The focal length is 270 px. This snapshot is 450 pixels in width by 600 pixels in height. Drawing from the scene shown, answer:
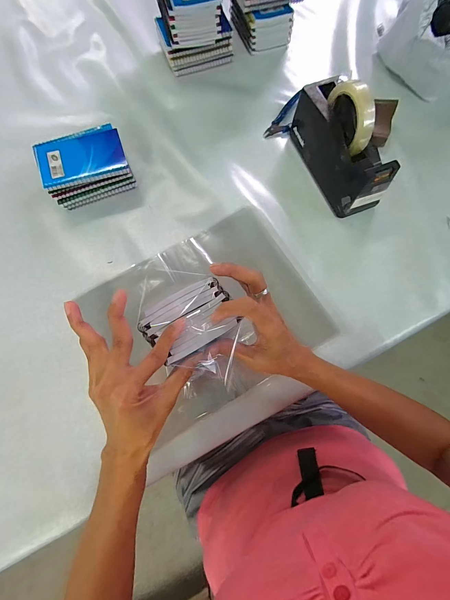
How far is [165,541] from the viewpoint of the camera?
1.006 m

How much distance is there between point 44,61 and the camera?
0.563 metres

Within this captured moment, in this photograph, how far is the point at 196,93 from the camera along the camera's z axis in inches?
21.19

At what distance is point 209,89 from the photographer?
21.39 inches

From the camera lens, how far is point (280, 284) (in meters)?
0.423

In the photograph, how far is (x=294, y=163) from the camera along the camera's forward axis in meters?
0.488

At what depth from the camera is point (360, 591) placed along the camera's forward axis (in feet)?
0.581

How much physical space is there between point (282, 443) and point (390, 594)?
0.891ft

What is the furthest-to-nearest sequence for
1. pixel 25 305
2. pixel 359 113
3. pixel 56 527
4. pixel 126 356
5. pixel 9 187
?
pixel 9 187 → pixel 25 305 → pixel 359 113 → pixel 56 527 → pixel 126 356

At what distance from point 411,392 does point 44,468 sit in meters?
1.394

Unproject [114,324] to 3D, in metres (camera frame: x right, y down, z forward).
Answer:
(-0.097, 0.022, 0.234)

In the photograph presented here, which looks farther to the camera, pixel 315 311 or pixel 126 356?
pixel 315 311

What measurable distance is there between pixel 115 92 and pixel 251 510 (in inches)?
30.31

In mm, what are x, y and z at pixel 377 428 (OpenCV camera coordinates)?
(188, 159, 329)

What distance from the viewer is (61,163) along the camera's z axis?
0.420 metres

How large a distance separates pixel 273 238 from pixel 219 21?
0.410m

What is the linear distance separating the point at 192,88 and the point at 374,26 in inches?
16.95

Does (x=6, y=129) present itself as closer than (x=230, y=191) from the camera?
No

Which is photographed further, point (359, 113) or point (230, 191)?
point (230, 191)

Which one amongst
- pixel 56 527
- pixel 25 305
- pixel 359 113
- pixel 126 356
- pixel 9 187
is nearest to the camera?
pixel 126 356

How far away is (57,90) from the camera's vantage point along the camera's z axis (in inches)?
21.29

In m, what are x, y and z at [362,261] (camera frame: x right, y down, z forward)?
(0.225, -0.063, 0.437)

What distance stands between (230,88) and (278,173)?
228 millimetres
